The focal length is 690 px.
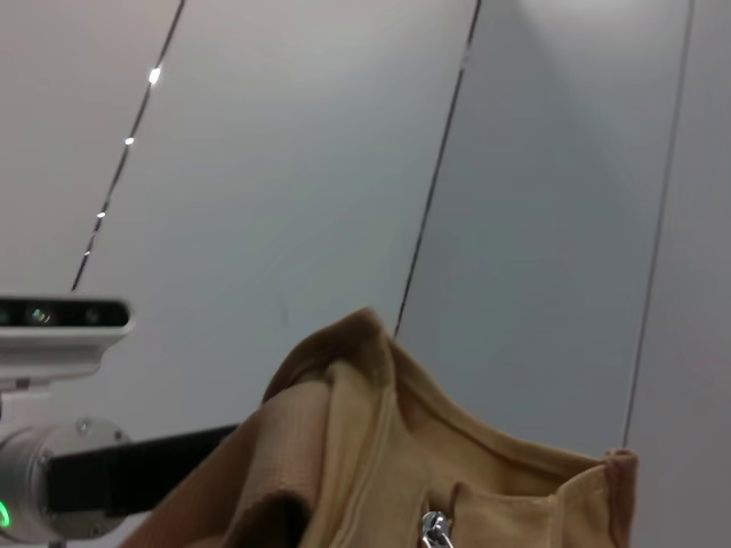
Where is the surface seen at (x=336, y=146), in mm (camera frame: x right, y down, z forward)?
(-49, -170, 910)

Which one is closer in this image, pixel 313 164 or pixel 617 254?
pixel 617 254

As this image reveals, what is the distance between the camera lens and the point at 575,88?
75.7cm

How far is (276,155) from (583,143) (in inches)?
14.65

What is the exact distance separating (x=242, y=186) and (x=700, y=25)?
20.48 inches

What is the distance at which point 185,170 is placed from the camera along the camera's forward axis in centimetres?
82.1

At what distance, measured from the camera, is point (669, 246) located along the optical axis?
58.0cm

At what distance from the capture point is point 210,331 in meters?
0.82

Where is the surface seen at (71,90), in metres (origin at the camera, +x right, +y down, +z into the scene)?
(-0.332, -0.204, 0.768)

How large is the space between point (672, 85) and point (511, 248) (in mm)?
222

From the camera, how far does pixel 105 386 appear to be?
76.9 cm

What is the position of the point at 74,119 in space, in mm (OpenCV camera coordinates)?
(-328, -172, 768)

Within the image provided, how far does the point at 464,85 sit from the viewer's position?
3.155 feet

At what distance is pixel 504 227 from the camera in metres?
0.78

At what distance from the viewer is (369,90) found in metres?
0.94

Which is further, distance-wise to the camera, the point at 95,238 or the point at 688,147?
the point at 95,238

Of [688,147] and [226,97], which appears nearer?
[688,147]

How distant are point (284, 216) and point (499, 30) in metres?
0.38

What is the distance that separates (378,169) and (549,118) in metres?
0.25

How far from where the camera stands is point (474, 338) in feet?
2.54
